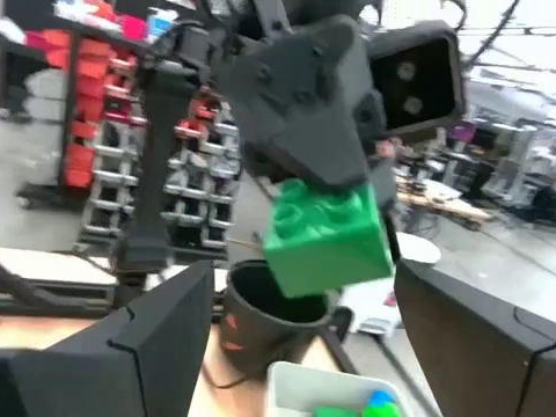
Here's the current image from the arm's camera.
The separation between the fingertips and the small green square plastic block seen at 327,253 measures 1.2 centimetres.
